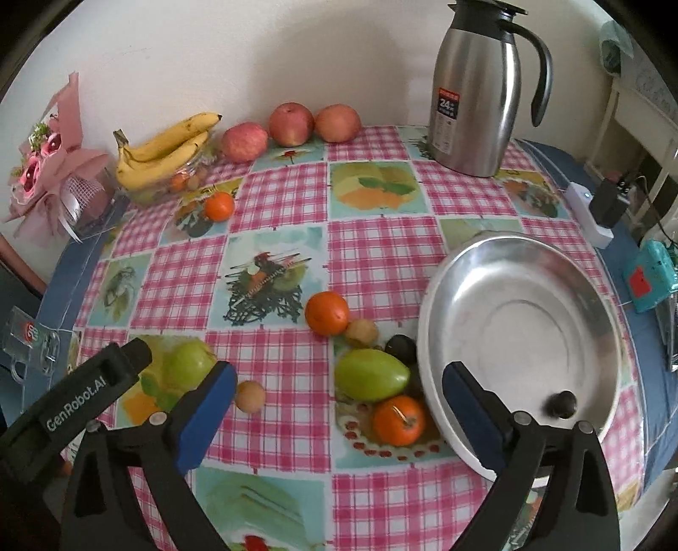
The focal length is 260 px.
Question: Depth estimate for point x=369, y=91, please. Give it in mm. Number only.
Answer: 345

Question: What's the depth of point x=491, y=243 in this frame? Give it in mm. Number only.
Answer: 214

Question: Is point x=306, y=179 farther from the camera than point x=546, y=290? Yes or no?
Answer: yes

Question: If you measured straight from point x=314, y=228 to point x=327, y=446 with a ruler, what would you get? Give it in mm. Number only.
Answer: 216

Question: What's the camera's distance to point x=221, y=232? Give it in mm. Number only.
Answer: 292

Question: Tell me if point x=314, y=228 is nearer to the camera than 540 mm. Yes or no?
Answer: yes

Question: So how far away from us is point x=327, y=446 in this picture? Give it in mm. Number only.
Answer: 171

